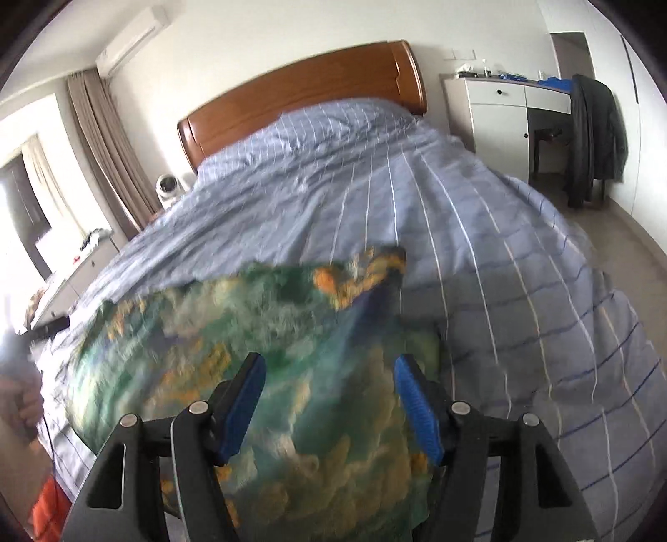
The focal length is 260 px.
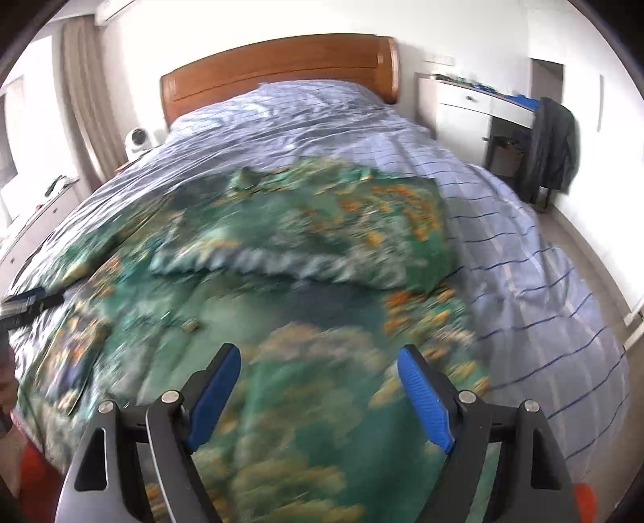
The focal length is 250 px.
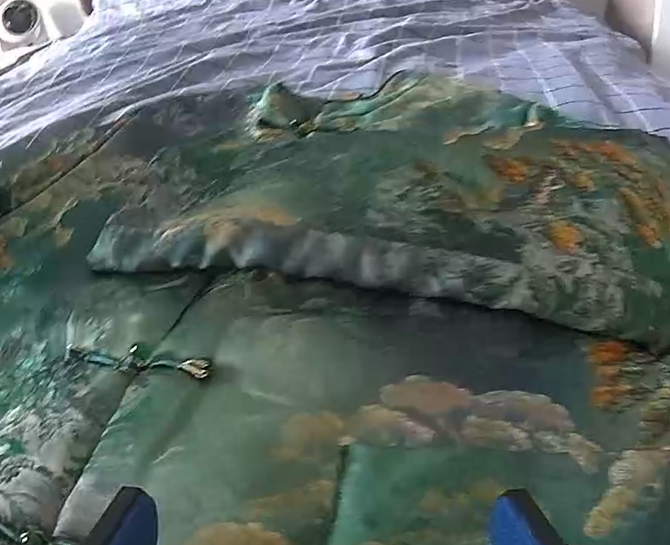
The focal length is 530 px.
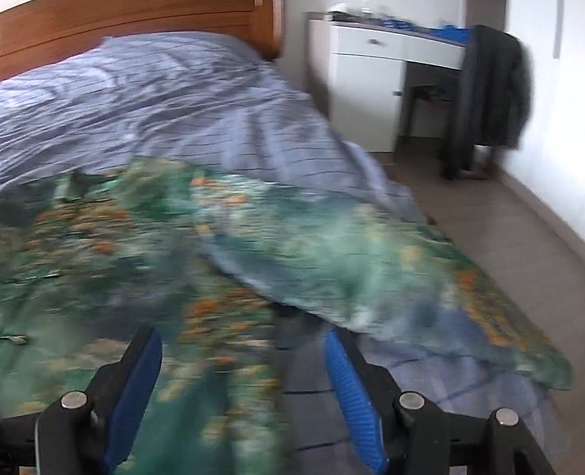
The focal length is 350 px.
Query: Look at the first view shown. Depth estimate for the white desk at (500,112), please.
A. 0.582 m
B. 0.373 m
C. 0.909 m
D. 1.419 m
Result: C. 0.909 m
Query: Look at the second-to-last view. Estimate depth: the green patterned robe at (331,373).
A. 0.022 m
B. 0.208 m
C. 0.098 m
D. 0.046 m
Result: B. 0.208 m
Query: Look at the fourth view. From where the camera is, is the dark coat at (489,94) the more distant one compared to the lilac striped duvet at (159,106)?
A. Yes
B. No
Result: A. Yes
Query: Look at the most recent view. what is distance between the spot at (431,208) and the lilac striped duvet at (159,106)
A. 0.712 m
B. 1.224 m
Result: B. 1.224 m
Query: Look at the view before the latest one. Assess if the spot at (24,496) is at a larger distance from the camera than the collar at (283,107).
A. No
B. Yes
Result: A. No
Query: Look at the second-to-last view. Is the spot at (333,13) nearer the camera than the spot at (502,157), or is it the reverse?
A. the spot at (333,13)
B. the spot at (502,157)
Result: B. the spot at (502,157)
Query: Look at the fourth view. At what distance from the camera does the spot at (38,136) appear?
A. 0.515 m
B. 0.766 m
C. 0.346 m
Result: B. 0.766 m
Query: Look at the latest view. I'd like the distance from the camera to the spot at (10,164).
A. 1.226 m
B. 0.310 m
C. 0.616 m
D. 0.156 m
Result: C. 0.616 m
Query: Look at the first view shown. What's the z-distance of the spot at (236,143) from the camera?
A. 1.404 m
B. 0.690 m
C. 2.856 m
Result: A. 1.404 m
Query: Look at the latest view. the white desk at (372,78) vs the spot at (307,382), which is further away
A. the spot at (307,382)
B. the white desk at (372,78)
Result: B. the white desk at (372,78)
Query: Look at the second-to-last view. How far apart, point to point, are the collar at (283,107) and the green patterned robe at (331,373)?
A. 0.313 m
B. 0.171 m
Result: A. 0.313 m
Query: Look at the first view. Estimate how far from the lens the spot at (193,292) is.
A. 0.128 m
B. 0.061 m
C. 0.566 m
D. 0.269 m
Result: D. 0.269 m
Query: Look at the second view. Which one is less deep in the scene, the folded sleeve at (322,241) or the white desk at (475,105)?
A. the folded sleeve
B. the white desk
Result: A. the folded sleeve
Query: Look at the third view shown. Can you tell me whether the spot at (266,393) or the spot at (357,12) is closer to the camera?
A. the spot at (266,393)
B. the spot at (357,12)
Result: A. the spot at (266,393)
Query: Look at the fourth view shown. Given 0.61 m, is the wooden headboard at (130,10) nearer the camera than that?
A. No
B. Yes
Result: A. No
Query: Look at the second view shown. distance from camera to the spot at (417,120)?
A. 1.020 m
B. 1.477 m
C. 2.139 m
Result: B. 1.477 m
